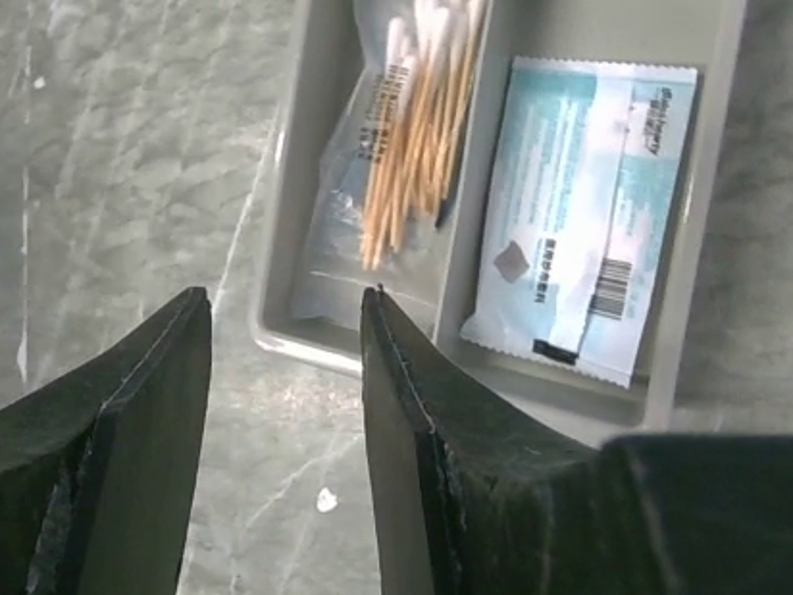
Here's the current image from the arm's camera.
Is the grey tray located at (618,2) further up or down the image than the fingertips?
up

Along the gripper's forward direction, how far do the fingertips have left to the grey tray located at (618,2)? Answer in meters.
about 0.135 m

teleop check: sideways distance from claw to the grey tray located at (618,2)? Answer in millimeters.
right 108 mm

